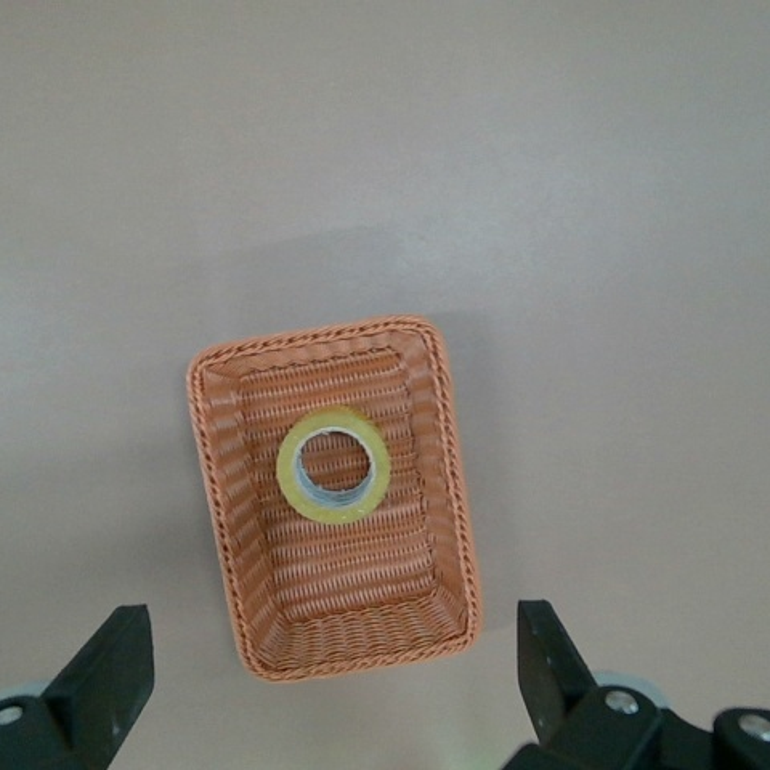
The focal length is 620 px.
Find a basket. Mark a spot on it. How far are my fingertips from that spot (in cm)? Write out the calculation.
Where the fingertips would meet: at (335, 613), depth ≈ 16.4 cm
Basket: at (328, 600), depth ≈ 67.3 cm
Ahead = object depth - fingertip depth = 67.3 - 16.4 = 50.9 cm
Right of the fingertips ≈ -4.1 cm
Down from the fingertips ≈ 17.2 cm
Total distance = sqrt(ahead^2 + right^2 + down^2) = sqrt(50.9^2 + (-4.1)^2 + 17.2^2) = 53.9 cm
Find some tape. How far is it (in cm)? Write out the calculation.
Location: (331, 506)
Opposite edges: (293, 507), (374, 426)
Apparent size = sqrt((374 - 293)^2 + (507 - 426)^2) = 115 px
Physical size ≈ 11.2 cm
Distance from the camera = focal length * physical size / apparent size = 620 * 11.2 / 115 = 60.4 cm
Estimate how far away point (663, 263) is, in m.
0.63
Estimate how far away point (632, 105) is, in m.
0.61
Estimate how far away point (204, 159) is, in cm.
61.1
